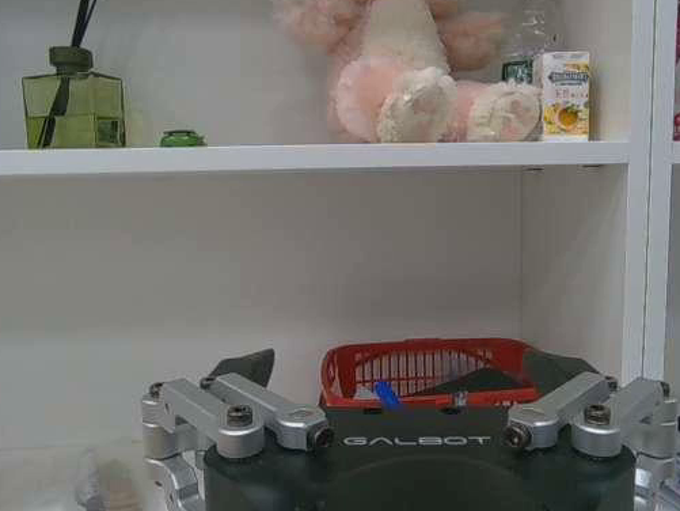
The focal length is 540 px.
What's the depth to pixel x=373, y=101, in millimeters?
429
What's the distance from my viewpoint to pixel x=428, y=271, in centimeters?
66.6
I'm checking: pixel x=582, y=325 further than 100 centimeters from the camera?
no
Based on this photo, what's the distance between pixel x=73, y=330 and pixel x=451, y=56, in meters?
0.540
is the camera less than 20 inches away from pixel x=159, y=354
no
